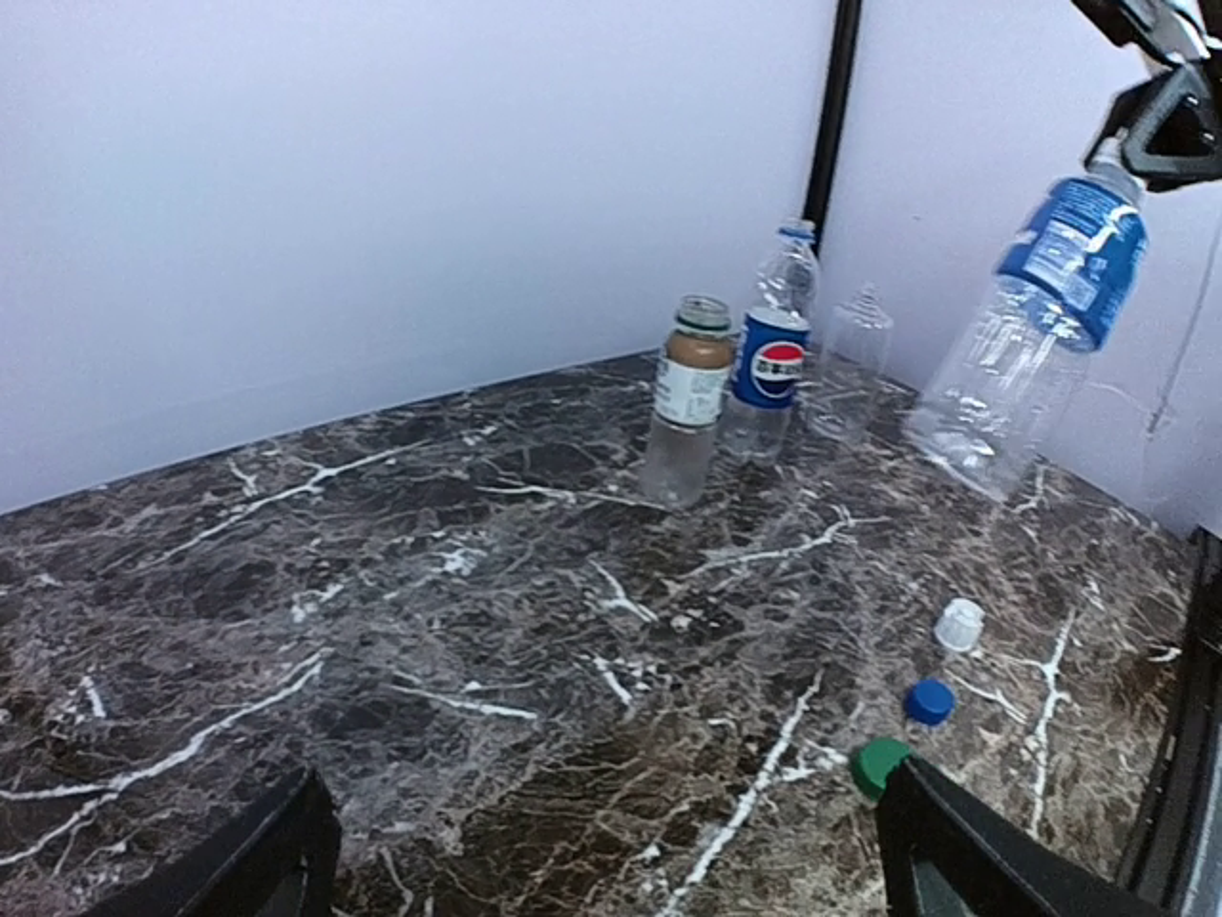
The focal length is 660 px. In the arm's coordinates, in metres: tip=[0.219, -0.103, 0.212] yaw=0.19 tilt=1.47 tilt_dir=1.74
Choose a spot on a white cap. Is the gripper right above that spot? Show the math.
White cap: at (961, 625)
Where the gripper would land: below the image
Gap right in the image ≈ 0.279 m
Gap up in the image ≈ 0.239 m
Image right, in the arm's axes = (cos(yaw), sin(yaw)) = (cos(0.19), sin(0.19)) = (0.982, 0.189)
Image up, in the arm's axes = (-sin(yaw), cos(yaw)) = (-0.189, 0.982)
Move = gap right * image right + gap up * image up = 0.279 * (0.982, 0.189) + 0.239 * (-0.189, 0.982) = (0.229, 0.287) m
Goal = tip + move = (0.219, -0.103) + (0.229, 0.287) = (0.448, 0.184) m
Distance to move = sqrt(0.229^2 + 0.287^2) = 0.367 m
Lined up (within 0.02 m)? 0.367 >= 0.02, so no
